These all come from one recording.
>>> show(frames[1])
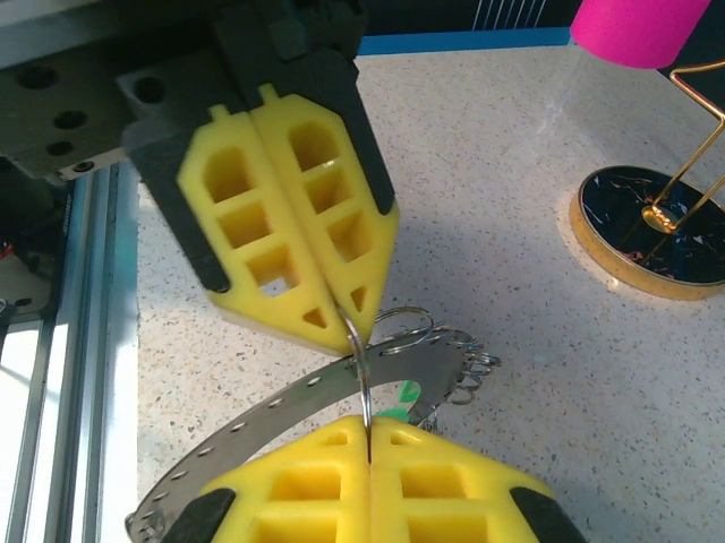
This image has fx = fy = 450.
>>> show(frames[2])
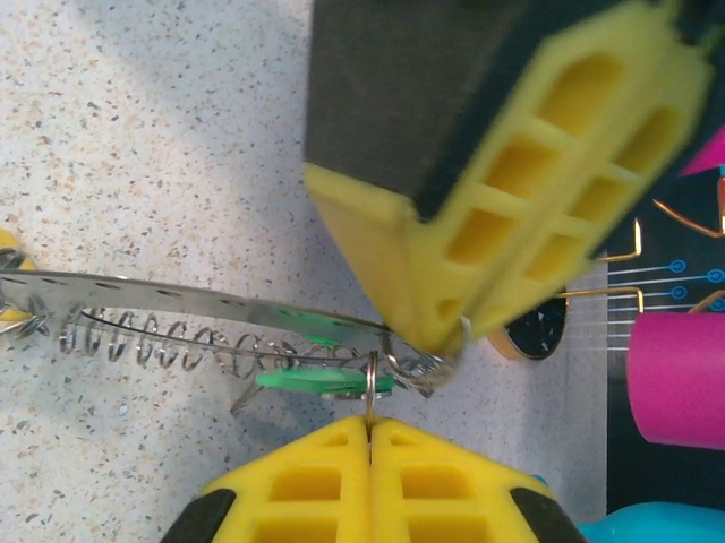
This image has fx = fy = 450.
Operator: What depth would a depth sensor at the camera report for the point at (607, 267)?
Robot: Approximately 64.0 centimetres.
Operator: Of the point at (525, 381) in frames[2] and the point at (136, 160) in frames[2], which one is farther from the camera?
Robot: The point at (525, 381) in frames[2] is more distant.
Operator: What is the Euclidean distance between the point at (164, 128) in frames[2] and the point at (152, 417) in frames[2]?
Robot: Around 15.4 centimetres, point to point.
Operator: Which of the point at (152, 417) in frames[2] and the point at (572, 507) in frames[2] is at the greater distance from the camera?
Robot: The point at (572, 507) in frames[2] is the more distant one.
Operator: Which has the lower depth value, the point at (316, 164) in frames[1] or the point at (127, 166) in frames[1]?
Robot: The point at (316, 164) in frames[1] is the nearer one.
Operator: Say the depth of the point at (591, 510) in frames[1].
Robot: Roughly 27.1 centimetres from the viewpoint.
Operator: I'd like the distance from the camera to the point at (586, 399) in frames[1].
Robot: It's roughly 31.5 centimetres from the lens.
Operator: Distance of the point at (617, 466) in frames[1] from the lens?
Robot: Somewhere near 28.9 centimetres.
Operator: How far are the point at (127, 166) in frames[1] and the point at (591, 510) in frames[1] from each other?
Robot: ~46.8 centimetres
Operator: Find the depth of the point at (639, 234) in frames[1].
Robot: Its depth is about 39.5 centimetres.
